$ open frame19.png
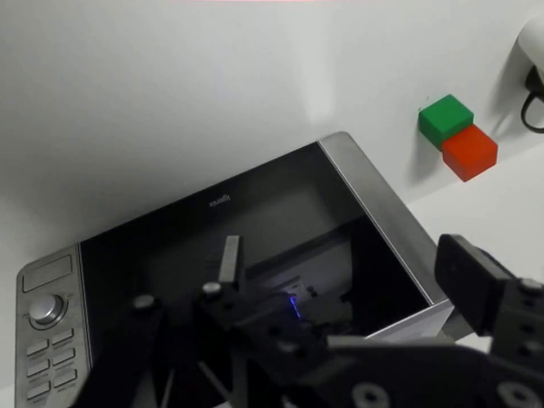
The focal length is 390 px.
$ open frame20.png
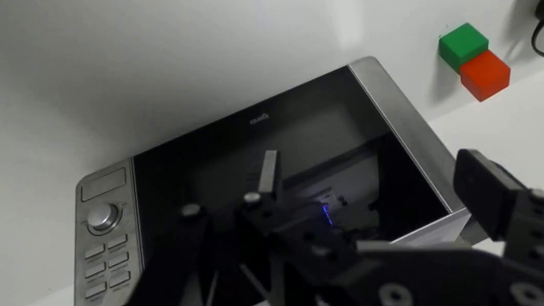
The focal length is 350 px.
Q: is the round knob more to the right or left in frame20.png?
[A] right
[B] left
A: B
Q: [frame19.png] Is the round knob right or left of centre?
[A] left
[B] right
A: A
